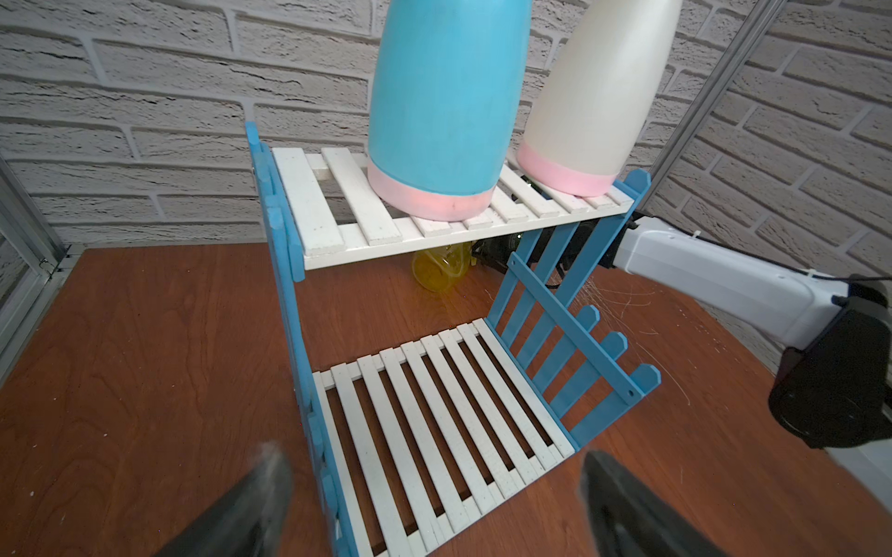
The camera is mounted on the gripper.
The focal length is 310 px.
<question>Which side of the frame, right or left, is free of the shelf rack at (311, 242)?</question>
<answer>right</answer>
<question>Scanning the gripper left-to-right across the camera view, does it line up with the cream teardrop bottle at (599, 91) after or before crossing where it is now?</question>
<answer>after</answer>
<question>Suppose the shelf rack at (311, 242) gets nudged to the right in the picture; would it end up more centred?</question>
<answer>yes</answer>
